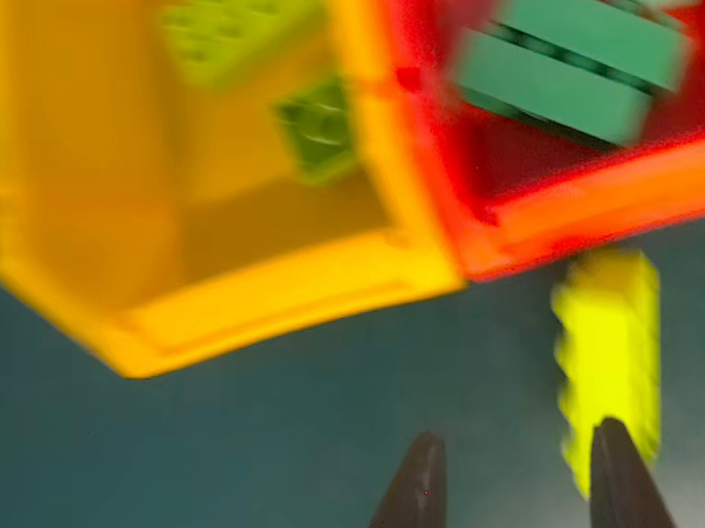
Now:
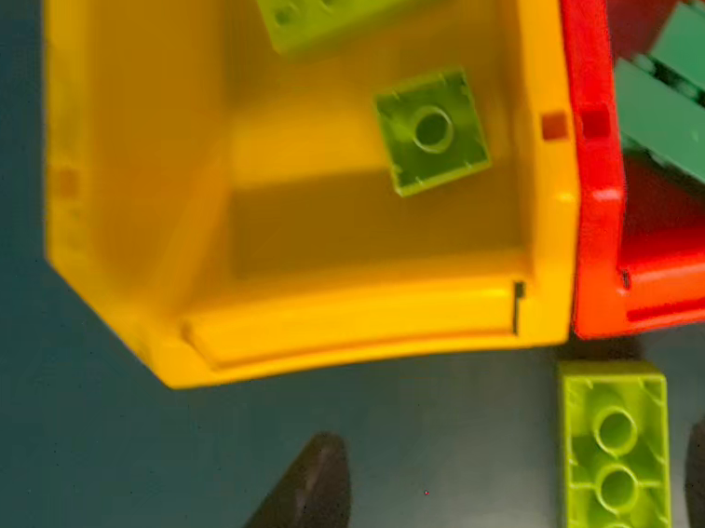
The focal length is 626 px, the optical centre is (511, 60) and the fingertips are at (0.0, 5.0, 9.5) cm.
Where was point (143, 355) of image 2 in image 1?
[100, 351]
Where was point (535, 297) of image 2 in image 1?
[414, 246]
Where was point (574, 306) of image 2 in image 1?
[453, 249]
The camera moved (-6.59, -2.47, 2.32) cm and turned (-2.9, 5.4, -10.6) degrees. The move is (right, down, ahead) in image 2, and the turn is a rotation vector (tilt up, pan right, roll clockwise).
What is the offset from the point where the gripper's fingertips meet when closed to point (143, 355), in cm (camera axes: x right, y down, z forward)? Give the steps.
Match in image 1: (100, 351)
Lens distortion: small
Without the rotation = (100, 351) rotated by (2.9, -5.4, 10.6) degrees = (-28, 244)
Parallax in x = -28 - 143 = -171 px
Pixels from centre = -28 - 511 = -539 px
Depth = (focal length · move right - pixels from centre · move ahead) / parallax = (626 · (-6.59) - (-539) · 2.32) / (-171) = (-4125.34 - (-1250.48)) / (-171) = -2874.86 / (-171) = 16.8 cm
Right of the camera ≈ -9.9 cm
Down from the camera ≈ 7.4 cm
From the fingertips = (right, down, depth) - fingertips = (-9.9, 7.4, 16.8) - (0.0, 5.0, 9.5) = (-9.9, 2.4, 7.3) cm
Between the fingers? no
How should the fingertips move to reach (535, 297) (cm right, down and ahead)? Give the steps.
Match in image 1: (414, 246)
Lens distortion: small
Without the rotation = (414, 246) rotated by (2.9, -5.4, 10.6) degrees = (324, 189)
Parallax in x = 324 - 535 = -211 px
Pixels from centre = 324 - 511 = -187 px
Depth = (focal length · move right - pixels from centre · move ahead) / parallax = (626 · (-6.59) - (-187) · 2.32) / (-211) = (-4125.34 - (-433.84)) / (-211) = -3691.5 / (-211) = 17.5 cm
Right of the camera ≈ 0.7 cm
Down from the camera ≈ 6.2 cm
From the fingertips = (right, down, depth) - fingertips = (0.7, 6.2, 17.5) - (0.0, 5.0, 9.5) = (0.7, 1.2, 8.0) cm
Between the fingers? no
